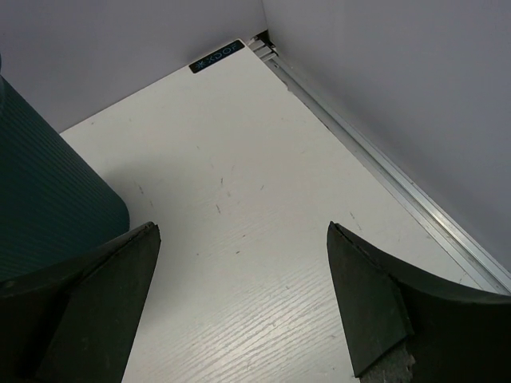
[request] How far in the gripper's pointing direction does the ribbed teal bin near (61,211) lie beyond the fingertips (centimeters)? Format: JSON
[reply] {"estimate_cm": 8.7}
[request] Checking alignment with the ribbed teal bin: does the arm go left or right? Format: JSON
[reply] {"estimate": "left"}
